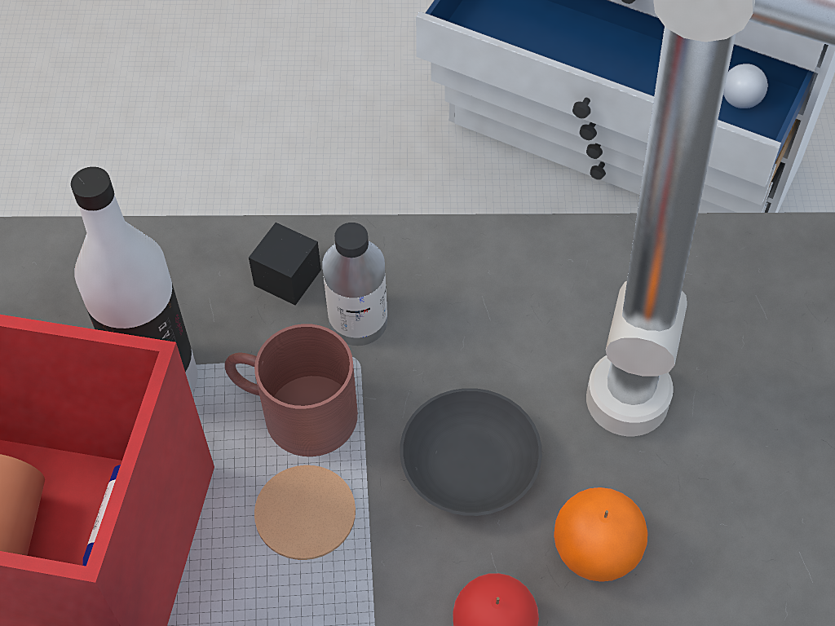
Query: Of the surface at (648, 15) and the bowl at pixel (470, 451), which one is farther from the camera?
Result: surface at (648, 15)
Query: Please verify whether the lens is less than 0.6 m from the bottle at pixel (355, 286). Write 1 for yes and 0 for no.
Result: 0
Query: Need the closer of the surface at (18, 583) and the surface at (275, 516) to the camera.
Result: surface at (18, 583)
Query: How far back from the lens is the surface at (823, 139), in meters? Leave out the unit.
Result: 2.39
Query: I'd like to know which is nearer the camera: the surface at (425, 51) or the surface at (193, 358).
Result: surface at (193, 358)
